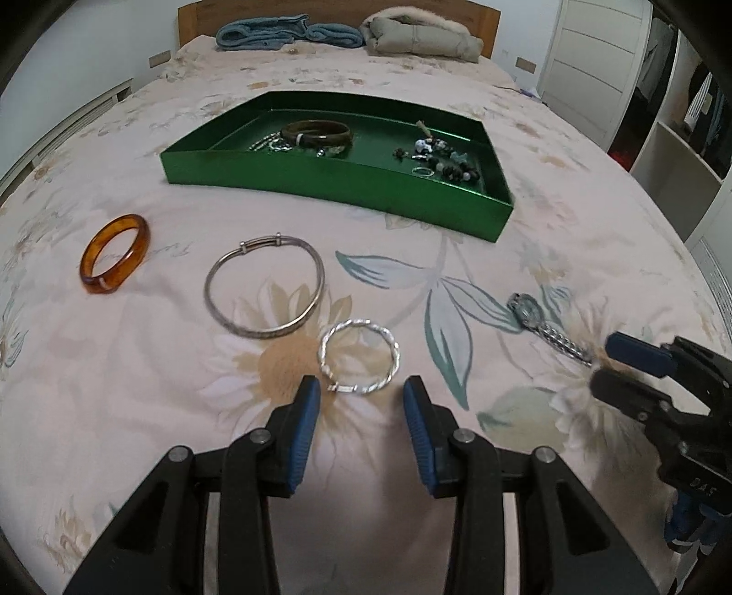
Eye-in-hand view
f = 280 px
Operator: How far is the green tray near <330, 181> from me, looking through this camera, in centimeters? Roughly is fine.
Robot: The camera is 18 cm from the green tray near <330, 181>.
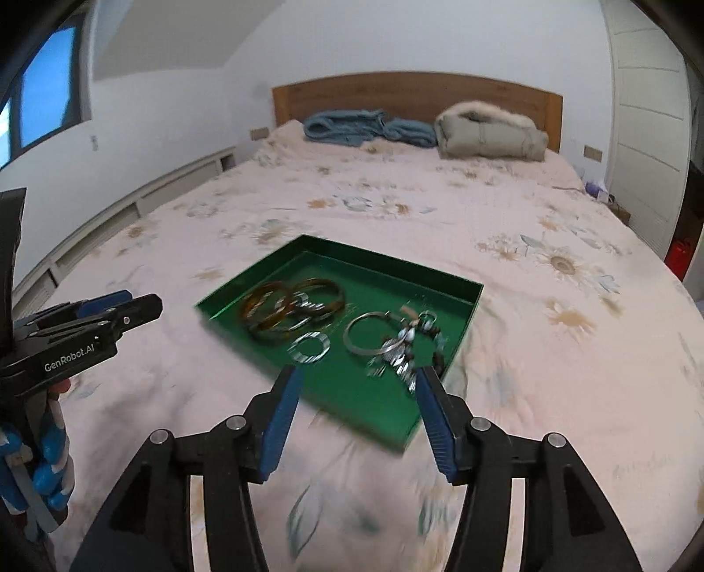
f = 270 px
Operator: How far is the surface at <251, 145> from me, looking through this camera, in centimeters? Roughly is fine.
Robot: The camera is 174 cm from the surface at <251, 145>.
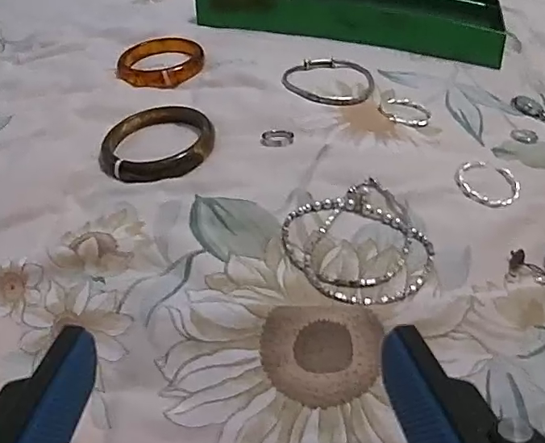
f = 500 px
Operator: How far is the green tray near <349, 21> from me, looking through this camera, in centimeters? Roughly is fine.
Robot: The camera is 42 cm from the green tray near <349, 21>.
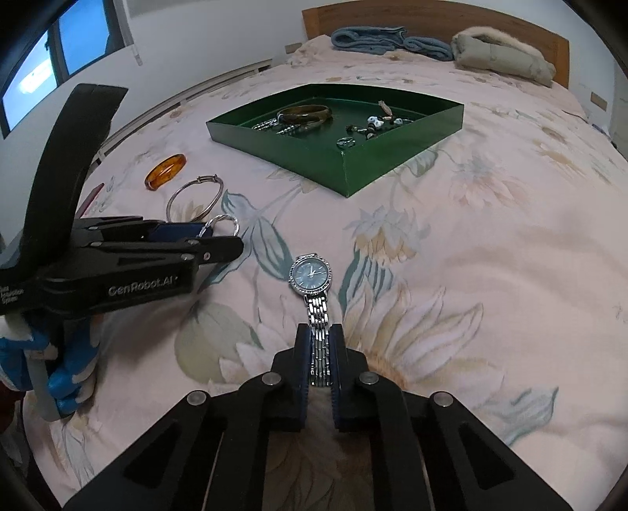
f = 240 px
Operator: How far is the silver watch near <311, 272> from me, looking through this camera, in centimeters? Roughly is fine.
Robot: The camera is 13 cm from the silver watch near <311, 272>.
